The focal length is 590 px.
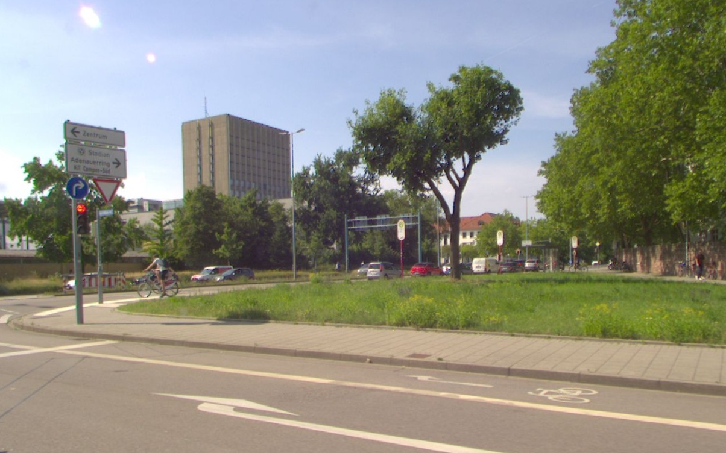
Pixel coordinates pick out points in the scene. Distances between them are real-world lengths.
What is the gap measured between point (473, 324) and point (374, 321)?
2346 millimetres

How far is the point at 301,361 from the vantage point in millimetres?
10133

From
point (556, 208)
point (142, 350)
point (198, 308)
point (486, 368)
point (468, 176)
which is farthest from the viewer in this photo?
point (556, 208)

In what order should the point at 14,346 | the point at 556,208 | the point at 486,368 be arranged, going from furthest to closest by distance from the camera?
the point at 556,208, the point at 14,346, the point at 486,368

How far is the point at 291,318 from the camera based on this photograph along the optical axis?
14671mm

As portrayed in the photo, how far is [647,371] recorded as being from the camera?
811 cm

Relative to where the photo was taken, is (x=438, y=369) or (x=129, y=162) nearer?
(x=438, y=369)

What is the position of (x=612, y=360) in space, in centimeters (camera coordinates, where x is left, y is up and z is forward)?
(-385, -198, 897)

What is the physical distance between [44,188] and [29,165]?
2330mm

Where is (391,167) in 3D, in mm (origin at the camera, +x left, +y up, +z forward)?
(-1351, 2737, 28870)

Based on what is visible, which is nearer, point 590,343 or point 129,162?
point 590,343

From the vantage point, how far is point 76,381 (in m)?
8.20

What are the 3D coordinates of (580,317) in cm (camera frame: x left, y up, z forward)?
(-505, -202, 1359)

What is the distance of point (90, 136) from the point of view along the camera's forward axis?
16246 mm

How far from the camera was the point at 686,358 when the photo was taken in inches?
350

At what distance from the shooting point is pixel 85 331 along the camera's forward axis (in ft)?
46.4

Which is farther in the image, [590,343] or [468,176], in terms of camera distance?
[468,176]

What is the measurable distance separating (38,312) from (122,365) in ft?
41.1

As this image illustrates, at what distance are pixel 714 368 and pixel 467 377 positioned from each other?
347 cm

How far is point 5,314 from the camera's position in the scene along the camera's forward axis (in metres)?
19.8

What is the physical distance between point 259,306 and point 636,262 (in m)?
45.4

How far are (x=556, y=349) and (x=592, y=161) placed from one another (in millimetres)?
37670

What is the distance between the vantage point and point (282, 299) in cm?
1885
